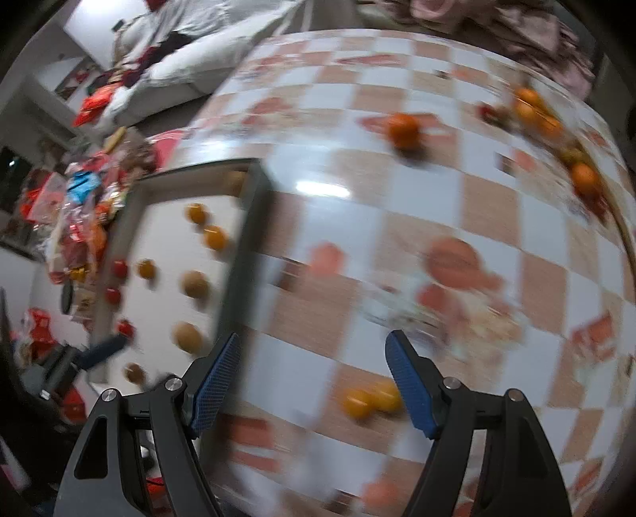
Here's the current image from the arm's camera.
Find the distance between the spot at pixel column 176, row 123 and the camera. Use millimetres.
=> 1302 millimetres
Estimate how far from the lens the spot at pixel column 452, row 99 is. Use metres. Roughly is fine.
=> 0.21 metres
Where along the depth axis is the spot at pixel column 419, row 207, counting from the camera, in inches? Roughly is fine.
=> 7 inches
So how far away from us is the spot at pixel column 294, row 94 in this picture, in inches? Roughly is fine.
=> 11 inches
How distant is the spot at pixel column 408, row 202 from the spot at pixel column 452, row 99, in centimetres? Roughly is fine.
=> 18 centimetres
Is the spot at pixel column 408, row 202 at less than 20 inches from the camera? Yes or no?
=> Yes
